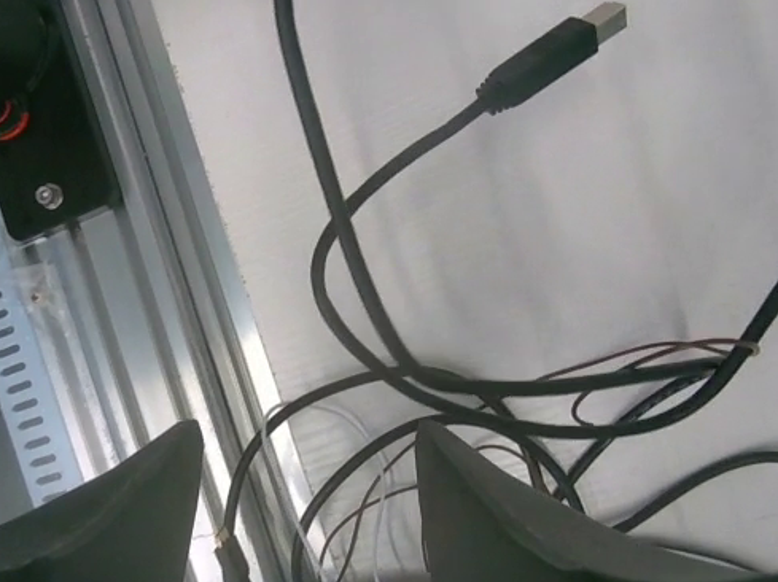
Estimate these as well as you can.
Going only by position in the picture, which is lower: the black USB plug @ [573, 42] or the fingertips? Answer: The fingertips
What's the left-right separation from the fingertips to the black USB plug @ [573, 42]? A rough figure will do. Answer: Right: 89 mm
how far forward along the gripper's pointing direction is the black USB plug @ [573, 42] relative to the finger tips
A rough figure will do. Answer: 139 mm
